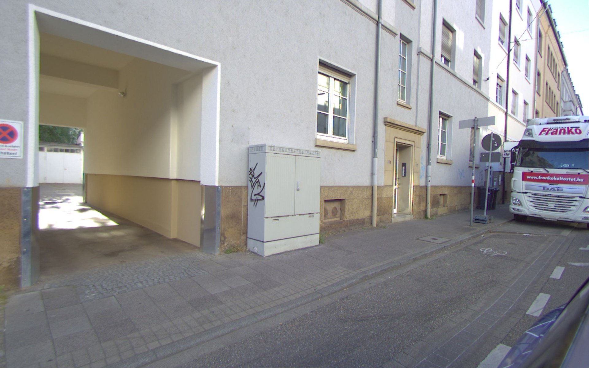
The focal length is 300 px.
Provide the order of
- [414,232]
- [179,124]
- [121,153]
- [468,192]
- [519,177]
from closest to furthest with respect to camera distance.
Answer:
1. [179,124]
2. [414,232]
3. [121,153]
4. [519,177]
5. [468,192]

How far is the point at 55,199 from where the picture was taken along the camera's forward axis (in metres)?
13.8

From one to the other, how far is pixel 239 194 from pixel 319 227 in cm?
230

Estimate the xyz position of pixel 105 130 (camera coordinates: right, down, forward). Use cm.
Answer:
(-610, -158, 1005)

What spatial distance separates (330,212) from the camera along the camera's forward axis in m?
7.37

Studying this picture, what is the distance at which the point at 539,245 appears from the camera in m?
7.09

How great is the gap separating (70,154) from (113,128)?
19.4 meters

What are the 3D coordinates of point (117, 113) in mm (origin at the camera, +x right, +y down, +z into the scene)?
(-5116, -1927, 9016)

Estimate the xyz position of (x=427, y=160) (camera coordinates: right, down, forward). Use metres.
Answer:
(4.85, -0.69, 10.76)

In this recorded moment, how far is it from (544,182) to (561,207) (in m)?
0.87

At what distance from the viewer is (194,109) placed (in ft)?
18.5

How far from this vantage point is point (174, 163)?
622cm

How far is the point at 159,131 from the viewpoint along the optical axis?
21.7ft

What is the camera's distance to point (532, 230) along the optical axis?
8851 mm

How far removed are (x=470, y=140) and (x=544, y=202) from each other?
166 inches

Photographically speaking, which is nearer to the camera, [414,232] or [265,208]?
[265,208]

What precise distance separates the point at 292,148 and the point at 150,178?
3803mm

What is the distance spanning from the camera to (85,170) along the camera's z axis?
12.5 metres

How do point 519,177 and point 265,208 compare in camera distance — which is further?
point 519,177

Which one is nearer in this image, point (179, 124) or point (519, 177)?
point (179, 124)

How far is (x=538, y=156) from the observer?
10.5 m

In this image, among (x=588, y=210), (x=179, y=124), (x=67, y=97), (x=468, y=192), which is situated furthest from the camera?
(x=468, y=192)

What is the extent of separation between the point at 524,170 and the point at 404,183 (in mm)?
4411
